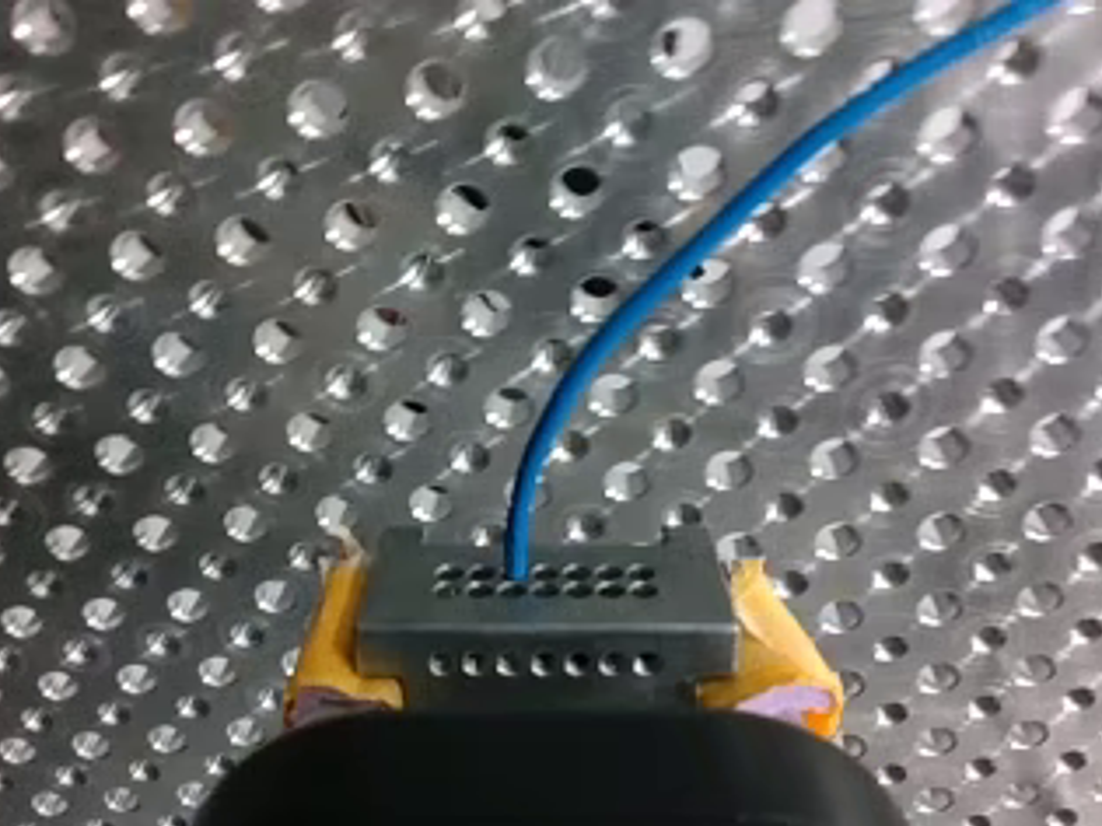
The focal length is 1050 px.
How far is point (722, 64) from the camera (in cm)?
16.8
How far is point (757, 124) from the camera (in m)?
0.172
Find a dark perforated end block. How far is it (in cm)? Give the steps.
Position in the image: (596, 638)
Edges: (362, 619), (732, 619)
Size in the image = 732 - 362 = 370 px
True size ≈ 4.0 cm
Distance from the camera = focal length × true size / size in the image = 1050 × 4.0 / 370 = 11.4 cm
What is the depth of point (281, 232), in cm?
18.7
